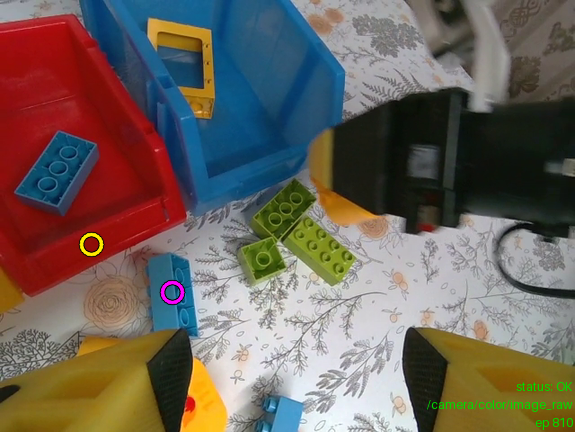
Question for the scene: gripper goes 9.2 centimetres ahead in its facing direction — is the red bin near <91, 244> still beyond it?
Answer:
yes
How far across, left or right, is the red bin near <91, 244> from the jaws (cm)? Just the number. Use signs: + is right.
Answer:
-14.4
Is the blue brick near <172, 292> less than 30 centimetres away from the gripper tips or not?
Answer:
yes
